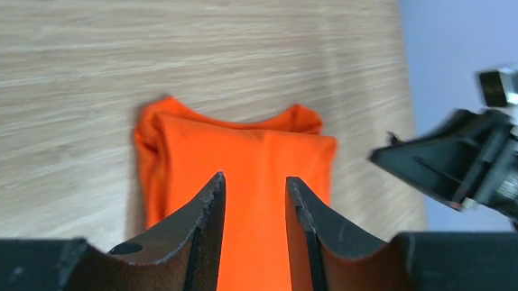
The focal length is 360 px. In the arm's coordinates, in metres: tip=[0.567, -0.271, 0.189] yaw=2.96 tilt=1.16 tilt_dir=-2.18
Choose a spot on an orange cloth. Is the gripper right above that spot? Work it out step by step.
Orange cloth: at (185, 147)
Spot straight below the gripper: (102, 178)
Gap right in the picture ≈ 0.056 m
Gap up in the picture ≈ 0.026 m
Picture right, in the arm's axes = (cos(yaw), sin(yaw)) = (cos(2.96), sin(2.96)) = (-0.984, 0.181)
Picture up, in the arm's axes = (-sin(yaw), cos(yaw)) = (-0.181, -0.984)
Move = gap right * picture right + gap up * picture up = 0.056 * (-0.984, 0.181) + 0.026 * (-0.181, -0.984) = (-0.060, -0.015) m
Target = tip + move = (0.567, -0.271) + (-0.060, -0.015) = (0.507, -0.286) m
Distance to move = sqrt((-0.060)^2 + (-0.015)^2) = 0.062 m
Lined up (within 0.02 m)? 0.062 >= 0.02, so no
